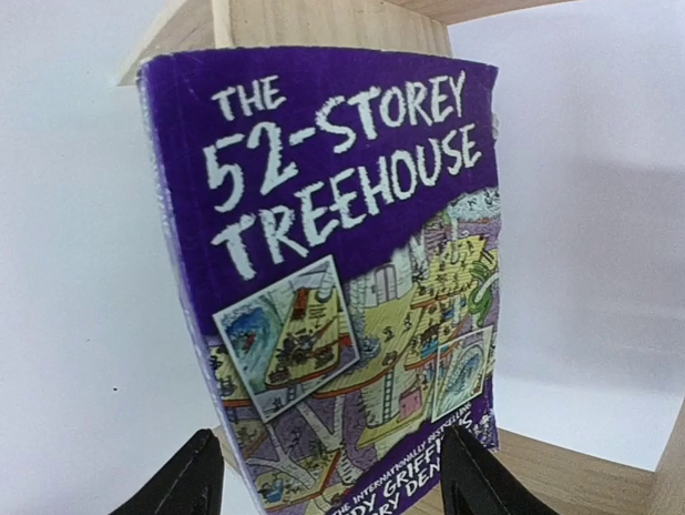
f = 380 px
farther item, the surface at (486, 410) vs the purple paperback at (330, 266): surface at (486, 410)
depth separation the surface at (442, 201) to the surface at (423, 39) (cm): 10.0
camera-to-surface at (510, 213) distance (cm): 43.1
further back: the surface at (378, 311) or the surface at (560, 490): surface at (560, 490)
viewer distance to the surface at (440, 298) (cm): 14.7
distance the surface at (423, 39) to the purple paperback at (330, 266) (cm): 21.2
